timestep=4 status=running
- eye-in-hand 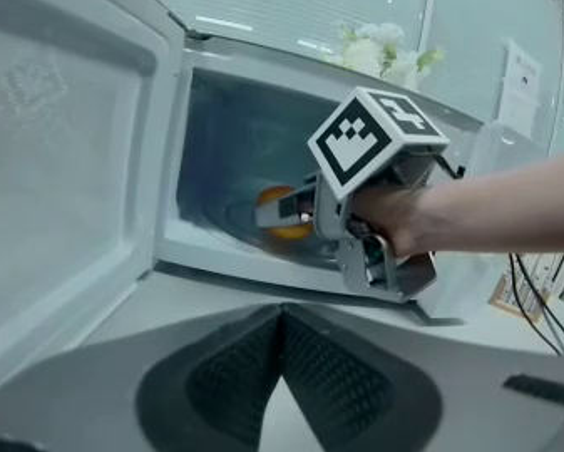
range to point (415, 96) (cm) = 21.8
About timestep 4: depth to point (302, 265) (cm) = 28.3
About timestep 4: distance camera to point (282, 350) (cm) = 10.9
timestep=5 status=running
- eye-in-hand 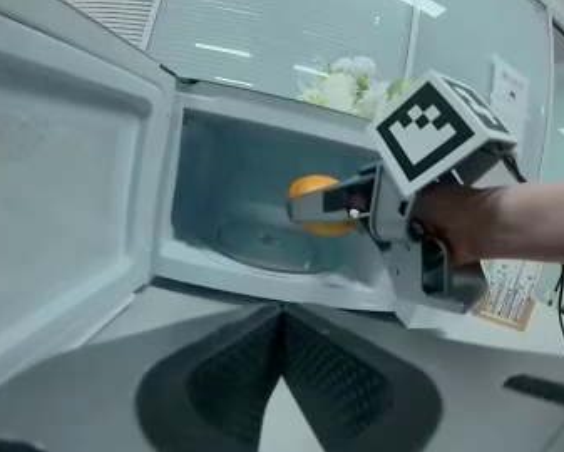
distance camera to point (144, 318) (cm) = 24.9
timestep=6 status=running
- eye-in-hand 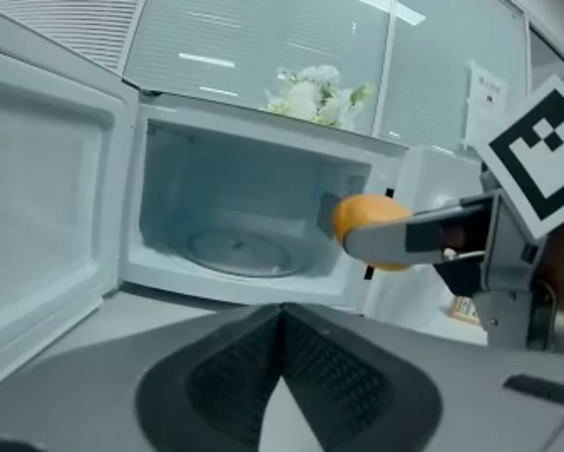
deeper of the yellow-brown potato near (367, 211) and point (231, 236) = point (231, 236)
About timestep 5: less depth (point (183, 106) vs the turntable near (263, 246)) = point (183, 106)
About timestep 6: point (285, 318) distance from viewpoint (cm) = 10.6
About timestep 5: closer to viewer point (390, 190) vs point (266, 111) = point (390, 190)
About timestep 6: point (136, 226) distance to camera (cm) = 30.1
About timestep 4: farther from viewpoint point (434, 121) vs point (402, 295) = point (434, 121)
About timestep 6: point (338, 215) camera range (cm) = 22.9
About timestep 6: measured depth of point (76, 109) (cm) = 15.6
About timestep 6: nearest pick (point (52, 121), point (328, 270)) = point (52, 121)
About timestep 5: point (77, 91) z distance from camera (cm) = 12.0
